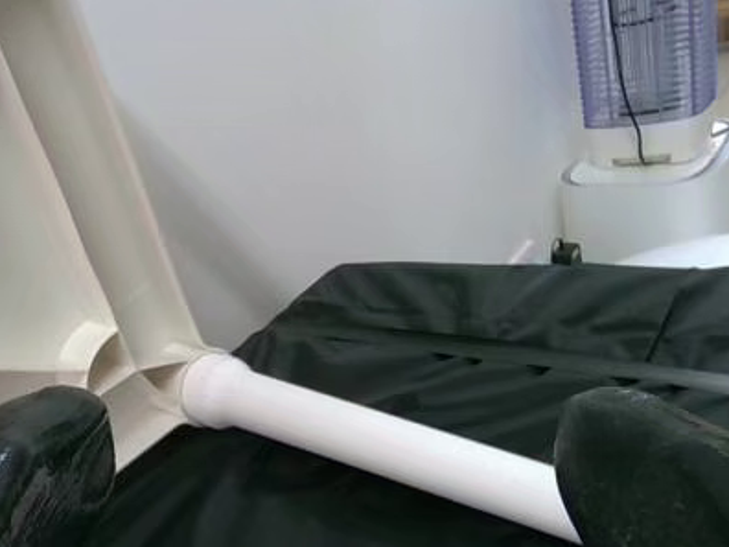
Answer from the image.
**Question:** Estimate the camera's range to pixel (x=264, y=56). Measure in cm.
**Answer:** Depth: 62.4 centimeters.

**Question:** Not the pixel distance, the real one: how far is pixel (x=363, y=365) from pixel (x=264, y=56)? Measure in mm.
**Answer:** Roughly 282 millimeters.

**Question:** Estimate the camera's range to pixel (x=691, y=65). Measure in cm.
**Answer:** 123.2 centimeters or so.

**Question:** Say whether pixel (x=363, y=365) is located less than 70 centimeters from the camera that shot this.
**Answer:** Yes

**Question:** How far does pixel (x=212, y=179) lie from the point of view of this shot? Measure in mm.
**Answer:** Somewhere near 573 millimeters.

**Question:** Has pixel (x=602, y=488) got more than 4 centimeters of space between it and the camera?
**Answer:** Yes

